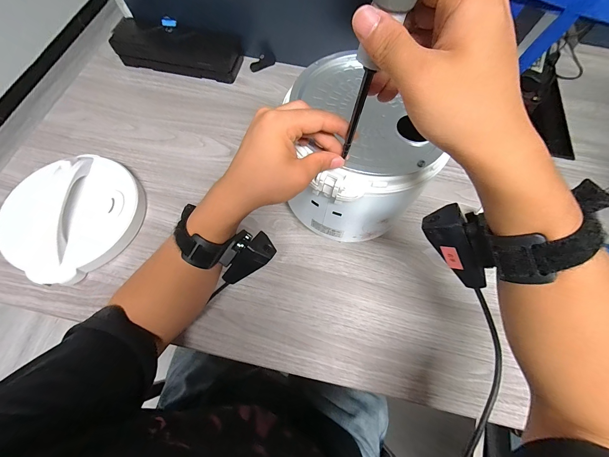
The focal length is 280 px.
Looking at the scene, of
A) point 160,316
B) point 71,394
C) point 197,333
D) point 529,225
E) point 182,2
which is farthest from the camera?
point 182,2

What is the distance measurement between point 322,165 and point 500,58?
148mm

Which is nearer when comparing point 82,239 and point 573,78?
point 82,239

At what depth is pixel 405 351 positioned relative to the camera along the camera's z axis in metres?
0.392

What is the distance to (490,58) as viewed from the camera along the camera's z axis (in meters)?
0.141

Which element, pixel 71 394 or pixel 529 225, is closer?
pixel 529 225

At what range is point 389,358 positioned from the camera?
1.274 feet

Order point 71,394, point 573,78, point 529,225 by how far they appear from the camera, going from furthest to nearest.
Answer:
point 573,78
point 71,394
point 529,225

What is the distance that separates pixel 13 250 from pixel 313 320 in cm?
44.5

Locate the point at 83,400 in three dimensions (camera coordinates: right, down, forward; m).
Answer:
(-0.186, 0.145, 0.235)

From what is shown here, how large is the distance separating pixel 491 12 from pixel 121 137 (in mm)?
580

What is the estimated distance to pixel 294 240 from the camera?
45.6 cm

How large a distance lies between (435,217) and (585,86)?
2.352 ft

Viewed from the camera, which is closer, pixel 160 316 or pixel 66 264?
pixel 160 316

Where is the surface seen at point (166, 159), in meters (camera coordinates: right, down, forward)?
(-0.251, -0.126, 0.507)

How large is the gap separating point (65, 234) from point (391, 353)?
499mm

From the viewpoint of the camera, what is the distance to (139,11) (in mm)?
550

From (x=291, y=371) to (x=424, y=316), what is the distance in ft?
0.683

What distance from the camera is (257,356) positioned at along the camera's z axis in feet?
1.266

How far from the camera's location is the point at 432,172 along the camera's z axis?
0.304m

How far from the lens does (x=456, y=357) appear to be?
1.289 ft

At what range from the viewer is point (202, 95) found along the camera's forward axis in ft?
1.856

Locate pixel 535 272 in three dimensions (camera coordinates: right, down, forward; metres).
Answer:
(0.145, 0.028, 0.175)
